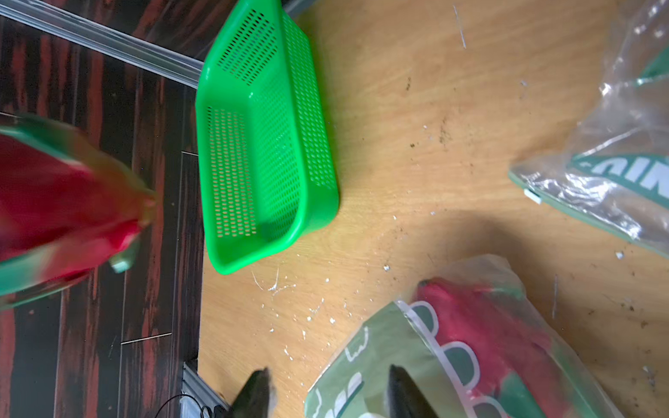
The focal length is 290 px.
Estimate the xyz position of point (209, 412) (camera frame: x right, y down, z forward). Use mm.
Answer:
(-281, 424, 613)

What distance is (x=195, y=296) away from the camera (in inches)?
31.19

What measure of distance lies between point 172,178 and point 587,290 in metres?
0.830

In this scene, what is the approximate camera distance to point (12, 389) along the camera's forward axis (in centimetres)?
52.8

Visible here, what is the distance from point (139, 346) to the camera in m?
0.690

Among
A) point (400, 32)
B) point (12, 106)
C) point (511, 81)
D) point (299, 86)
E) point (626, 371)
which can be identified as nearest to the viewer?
point (626, 371)

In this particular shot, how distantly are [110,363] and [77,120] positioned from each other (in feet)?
1.728

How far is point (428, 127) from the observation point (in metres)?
0.330

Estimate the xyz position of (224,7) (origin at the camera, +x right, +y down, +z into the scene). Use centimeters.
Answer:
(-21.8, -36.8, 56.7)

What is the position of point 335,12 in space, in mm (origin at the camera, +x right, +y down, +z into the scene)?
(0, -277, 449)

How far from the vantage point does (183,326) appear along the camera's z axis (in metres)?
0.767

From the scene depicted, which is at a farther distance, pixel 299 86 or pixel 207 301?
pixel 207 301

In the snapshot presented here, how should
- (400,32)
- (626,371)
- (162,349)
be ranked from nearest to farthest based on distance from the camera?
1. (626,371)
2. (400,32)
3. (162,349)

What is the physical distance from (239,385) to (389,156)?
51.2 centimetres

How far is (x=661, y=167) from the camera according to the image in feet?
0.600

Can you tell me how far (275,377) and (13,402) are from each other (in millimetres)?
547

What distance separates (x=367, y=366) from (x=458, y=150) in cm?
21.5

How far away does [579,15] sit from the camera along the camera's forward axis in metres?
0.248

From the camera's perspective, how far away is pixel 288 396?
45.7cm

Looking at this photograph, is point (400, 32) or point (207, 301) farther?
point (207, 301)

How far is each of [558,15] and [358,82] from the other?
21.4 cm

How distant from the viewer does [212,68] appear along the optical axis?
1.756 feet

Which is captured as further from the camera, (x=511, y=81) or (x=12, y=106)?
(x=12, y=106)
